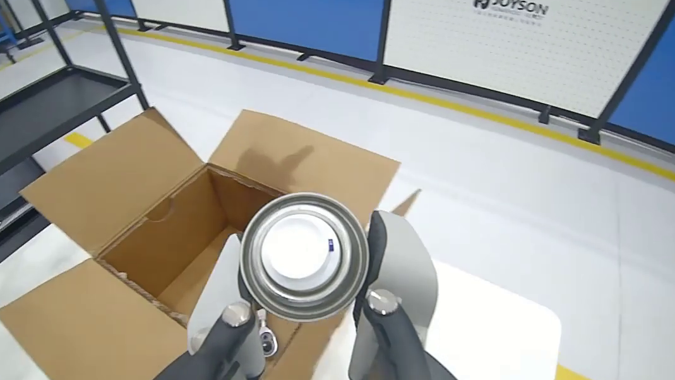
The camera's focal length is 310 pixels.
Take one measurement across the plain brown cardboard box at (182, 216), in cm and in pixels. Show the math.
True size ≈ 43.5 cm
Endpoints: (23, 345), (297, 125)
Size in pixels = sqrt((297 - 23)^2 + (345 - 125)^2) = 351 px
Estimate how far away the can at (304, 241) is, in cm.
9.9
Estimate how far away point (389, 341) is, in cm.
7.7
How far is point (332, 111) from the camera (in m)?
2.053
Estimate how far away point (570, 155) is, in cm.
175.8
